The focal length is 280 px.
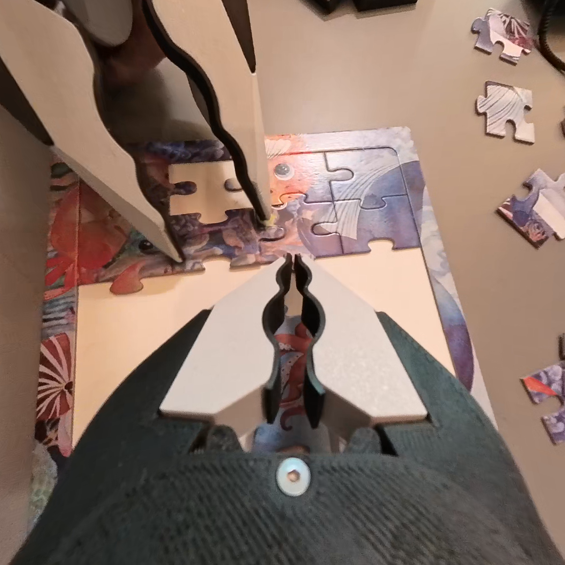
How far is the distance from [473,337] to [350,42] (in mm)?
218

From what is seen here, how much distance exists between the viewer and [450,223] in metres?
0.168

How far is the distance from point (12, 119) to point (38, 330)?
12.8 centimetres

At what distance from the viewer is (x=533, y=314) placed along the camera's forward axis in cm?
15.5

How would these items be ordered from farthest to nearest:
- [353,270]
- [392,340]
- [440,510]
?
[353,270]
[392,340]
[440,510]

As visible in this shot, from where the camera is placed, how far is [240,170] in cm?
13.7

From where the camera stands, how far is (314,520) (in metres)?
0.044

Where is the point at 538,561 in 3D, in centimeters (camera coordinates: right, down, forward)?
(4.0, 4.3, 4.2)

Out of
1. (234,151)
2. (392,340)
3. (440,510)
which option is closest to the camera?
(440,510)

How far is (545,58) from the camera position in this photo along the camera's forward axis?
0.206 metres

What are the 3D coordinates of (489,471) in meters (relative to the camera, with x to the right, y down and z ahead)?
(0.040, 0.037, 0.052)

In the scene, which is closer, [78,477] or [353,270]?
[78,477]

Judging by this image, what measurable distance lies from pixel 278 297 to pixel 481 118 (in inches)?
8.06

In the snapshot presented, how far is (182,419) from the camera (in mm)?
65

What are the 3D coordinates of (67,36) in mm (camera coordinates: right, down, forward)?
(-71, -81, 97)

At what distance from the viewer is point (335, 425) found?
0.072 metres

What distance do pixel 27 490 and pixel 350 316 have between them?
15.7 cm

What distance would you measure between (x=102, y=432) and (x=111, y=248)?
0.118m

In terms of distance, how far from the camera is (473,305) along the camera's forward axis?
15.5 centimetres

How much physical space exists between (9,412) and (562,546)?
0.263m

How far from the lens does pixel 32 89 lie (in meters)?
0.099

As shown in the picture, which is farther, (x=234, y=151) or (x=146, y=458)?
(x=234, y=151)

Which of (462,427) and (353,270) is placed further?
(353,270)
